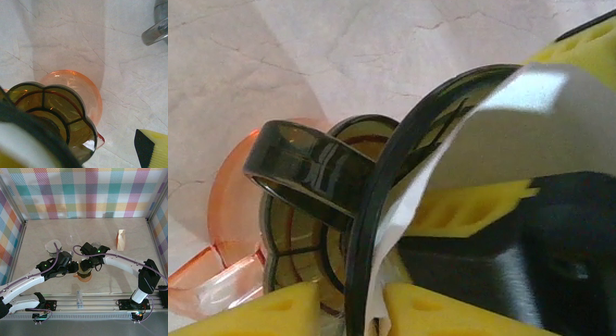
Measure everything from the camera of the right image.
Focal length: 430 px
Question: Does the white coffee filter located at (518, 122) appear on the right-hand side relative to the gripper?
Answer: yep

Question: How far does the TCP still need to travel forward to reach the level of the white coffee filter located at (518, 122)?
Answer: approximately 35 millimeters

Question: In the eye-in-hand camera, how far vertically is the white coffee filter located at (518, 122) from the gripper's approach line?
Answer: 28 millimeters up

